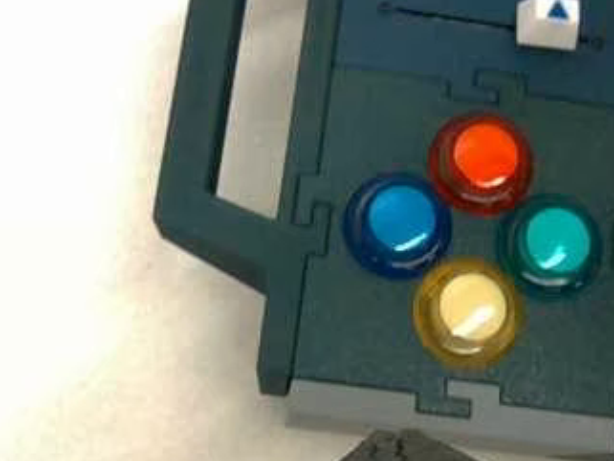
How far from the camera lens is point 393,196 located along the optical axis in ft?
0.81

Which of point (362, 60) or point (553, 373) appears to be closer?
point (553, 373)

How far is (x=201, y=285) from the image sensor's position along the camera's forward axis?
1.091 feet

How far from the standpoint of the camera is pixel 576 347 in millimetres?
245

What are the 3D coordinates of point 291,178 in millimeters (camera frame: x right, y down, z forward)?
(-4, -15, 255)

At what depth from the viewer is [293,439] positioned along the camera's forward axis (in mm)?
317

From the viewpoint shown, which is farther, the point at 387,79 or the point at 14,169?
the point at 14,169

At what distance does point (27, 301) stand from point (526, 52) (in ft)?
0.68

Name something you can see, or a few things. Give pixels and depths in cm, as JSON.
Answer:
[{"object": "white slider handle", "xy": [549, 18], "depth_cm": 25.8}]

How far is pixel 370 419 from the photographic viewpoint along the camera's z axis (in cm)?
23.6

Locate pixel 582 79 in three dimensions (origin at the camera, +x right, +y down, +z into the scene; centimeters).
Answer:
(8.9, -4.8, 27.0)

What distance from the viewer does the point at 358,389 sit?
23.8cm

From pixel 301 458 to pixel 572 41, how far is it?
7.01 inches

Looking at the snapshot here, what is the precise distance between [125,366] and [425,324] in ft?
0.44

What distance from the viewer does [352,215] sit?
24.9 cm

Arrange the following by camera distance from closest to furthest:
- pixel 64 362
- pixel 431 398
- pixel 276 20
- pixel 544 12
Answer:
pixel 431 398 < pixel 544 12 < pixel 64 362 < pixel 276 20

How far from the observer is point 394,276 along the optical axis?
247 mm

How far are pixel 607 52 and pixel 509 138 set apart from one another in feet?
0.17
